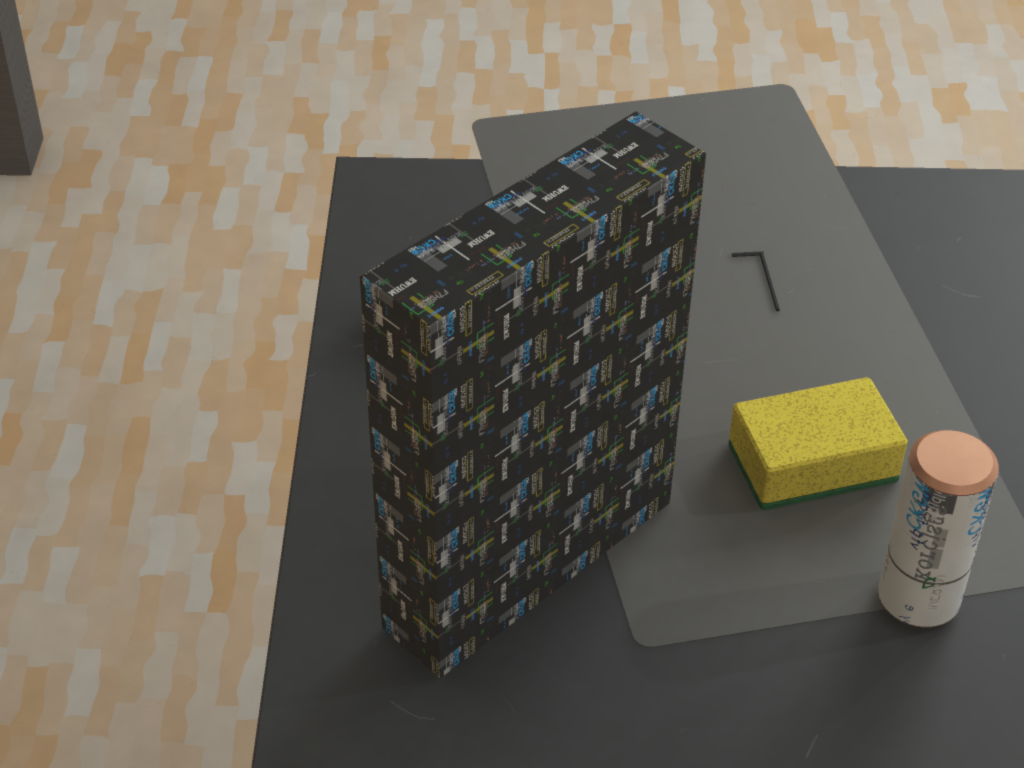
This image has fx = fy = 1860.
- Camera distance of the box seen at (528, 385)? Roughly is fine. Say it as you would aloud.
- one hundred five centimetres
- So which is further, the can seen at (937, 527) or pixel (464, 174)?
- pixel (464, 174)
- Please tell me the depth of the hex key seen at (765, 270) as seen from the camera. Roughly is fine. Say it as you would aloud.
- one hundred forty-three centimetres
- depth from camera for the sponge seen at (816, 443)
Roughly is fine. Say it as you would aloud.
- one hundred twenty-five centimetres
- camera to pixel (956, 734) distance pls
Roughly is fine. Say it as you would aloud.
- one hundred thirteen centimetres
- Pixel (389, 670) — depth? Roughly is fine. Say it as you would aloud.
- one hundred sixteen centimetres
